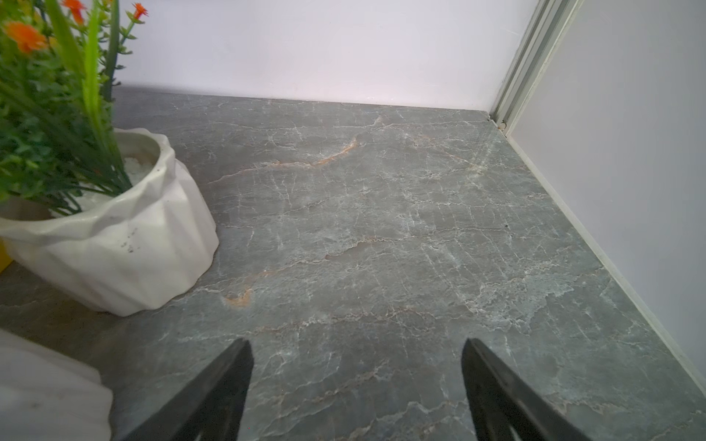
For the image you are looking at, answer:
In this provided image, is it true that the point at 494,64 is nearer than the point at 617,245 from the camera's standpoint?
No

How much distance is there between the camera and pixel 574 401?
0.488 feet

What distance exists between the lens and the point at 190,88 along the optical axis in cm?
40.1

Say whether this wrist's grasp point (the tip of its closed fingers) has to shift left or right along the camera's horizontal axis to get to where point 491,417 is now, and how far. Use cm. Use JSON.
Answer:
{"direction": "right", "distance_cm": 4.3}

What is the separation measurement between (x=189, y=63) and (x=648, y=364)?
0.586m

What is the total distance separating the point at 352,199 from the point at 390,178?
0.177 ft

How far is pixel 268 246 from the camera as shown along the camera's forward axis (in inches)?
8.12

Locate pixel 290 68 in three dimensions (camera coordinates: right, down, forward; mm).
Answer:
(-99, -211, 383)

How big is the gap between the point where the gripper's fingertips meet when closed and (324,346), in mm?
74

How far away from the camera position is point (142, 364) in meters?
0.148

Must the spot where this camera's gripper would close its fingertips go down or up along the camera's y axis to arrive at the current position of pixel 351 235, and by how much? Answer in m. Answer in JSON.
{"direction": "up", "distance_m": 0.033}

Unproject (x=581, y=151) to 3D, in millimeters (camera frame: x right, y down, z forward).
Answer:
(278, -71, 303)

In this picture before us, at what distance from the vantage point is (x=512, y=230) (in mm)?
237

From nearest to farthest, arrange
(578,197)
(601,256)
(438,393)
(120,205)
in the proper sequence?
1. (120,205)
2. (438,393)
3. (601,256)
4. (578,197)

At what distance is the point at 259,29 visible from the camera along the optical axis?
349mm

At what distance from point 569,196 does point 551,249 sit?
116 millimetres

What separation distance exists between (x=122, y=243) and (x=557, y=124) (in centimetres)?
46.5

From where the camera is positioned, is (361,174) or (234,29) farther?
(234,29)

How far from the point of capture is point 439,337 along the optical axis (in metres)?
0.168

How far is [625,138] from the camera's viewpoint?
0.263 m

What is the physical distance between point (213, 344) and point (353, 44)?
0.380m

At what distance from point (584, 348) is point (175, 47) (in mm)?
561

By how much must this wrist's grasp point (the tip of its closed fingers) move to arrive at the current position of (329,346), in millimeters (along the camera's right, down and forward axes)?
(-17, 29, 65)

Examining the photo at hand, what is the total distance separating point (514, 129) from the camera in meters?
0.399

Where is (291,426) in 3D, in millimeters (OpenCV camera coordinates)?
(-34, 107, 134)

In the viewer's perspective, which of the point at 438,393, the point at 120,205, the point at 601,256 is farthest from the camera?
the point at 601,256
